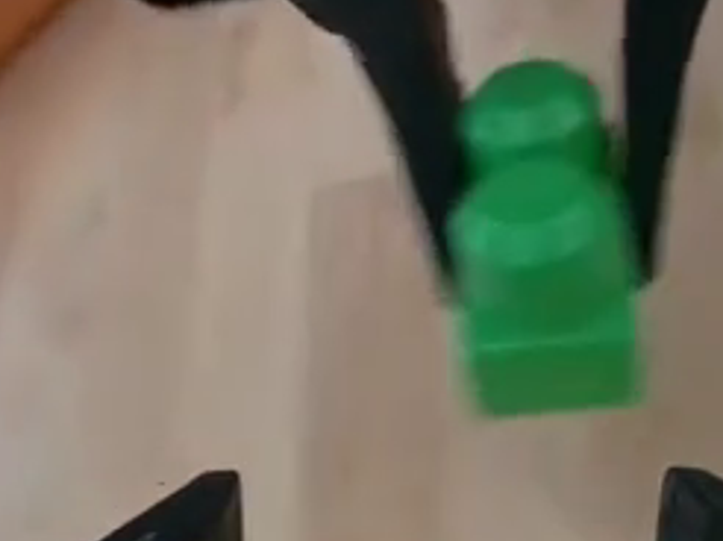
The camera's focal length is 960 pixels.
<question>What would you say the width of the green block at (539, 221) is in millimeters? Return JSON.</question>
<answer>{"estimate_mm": 28}</answer>
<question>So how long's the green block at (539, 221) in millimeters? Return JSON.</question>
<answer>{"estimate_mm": 66}</answer>
